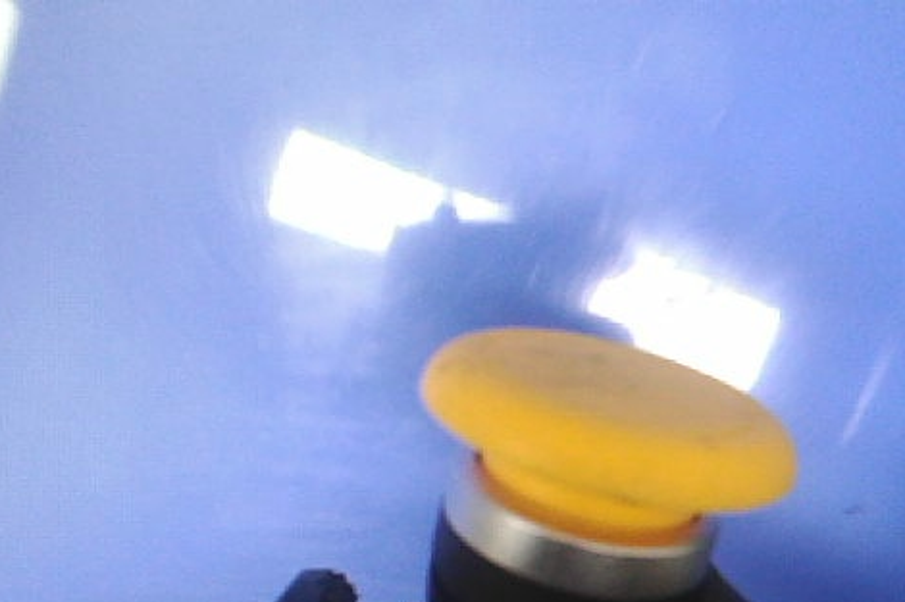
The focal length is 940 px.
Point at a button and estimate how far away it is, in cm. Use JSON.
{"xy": [605, 427], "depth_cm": 10.1}
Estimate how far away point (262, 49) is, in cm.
15.9
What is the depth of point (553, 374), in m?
0.114
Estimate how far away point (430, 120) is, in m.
0.161
